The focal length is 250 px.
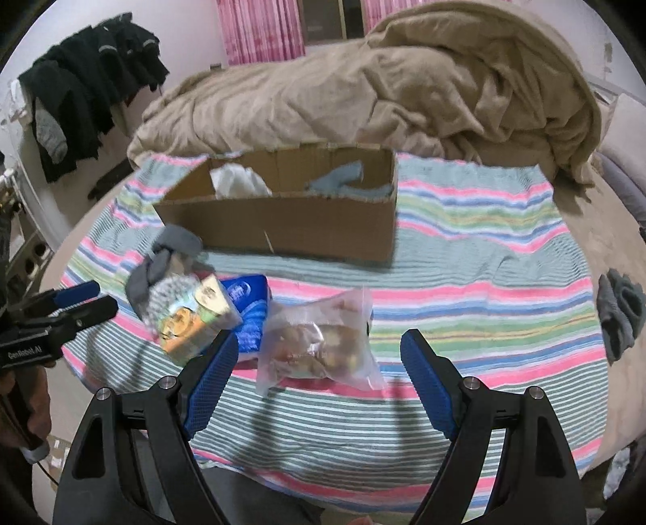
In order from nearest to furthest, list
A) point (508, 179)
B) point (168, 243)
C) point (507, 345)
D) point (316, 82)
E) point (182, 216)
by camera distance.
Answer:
point (507, 345) < point (168, 243) < point (182, 216) < point (508, 179) < point (316, 82)

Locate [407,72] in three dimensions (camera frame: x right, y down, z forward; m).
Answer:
(0.144, -0.314, 0.298)

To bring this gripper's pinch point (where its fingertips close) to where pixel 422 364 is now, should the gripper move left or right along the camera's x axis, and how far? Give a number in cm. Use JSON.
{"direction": "right", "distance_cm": 4.0}

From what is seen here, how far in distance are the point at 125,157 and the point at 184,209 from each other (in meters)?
1.881

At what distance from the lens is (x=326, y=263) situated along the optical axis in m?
0.226

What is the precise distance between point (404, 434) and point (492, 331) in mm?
116

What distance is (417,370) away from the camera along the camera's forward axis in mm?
92

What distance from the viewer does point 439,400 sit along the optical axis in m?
0.069

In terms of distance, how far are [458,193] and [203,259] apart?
331mm

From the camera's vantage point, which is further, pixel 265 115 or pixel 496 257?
pixel 265 115

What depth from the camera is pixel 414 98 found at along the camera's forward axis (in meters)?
0.318

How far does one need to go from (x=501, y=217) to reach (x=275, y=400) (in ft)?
1.109

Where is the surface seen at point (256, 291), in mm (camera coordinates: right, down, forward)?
(-50, 22, 193)

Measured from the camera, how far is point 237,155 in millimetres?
302

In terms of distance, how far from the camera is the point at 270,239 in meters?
0.227

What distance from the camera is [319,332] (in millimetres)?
147

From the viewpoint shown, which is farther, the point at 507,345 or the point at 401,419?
the point at 507,345

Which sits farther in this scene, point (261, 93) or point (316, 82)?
point (261, 93)

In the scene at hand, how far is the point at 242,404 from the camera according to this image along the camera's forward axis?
152 millimetres

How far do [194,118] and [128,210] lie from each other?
0.929 feet

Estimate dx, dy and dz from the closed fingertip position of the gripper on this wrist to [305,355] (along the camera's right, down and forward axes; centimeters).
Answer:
(-1.0, 1.9, 1.7)

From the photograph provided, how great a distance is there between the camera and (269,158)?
29.4 centimetres

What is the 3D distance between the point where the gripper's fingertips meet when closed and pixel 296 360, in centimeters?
3.4

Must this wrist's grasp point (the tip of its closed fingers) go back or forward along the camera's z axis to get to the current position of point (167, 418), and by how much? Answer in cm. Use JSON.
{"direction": "back", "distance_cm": 7.6}

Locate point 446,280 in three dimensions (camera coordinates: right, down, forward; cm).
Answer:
(11.1, 1.3, 19.8)

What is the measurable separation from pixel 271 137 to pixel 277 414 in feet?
1.467

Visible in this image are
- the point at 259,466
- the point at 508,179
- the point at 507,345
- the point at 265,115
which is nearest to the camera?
the point at 259,466
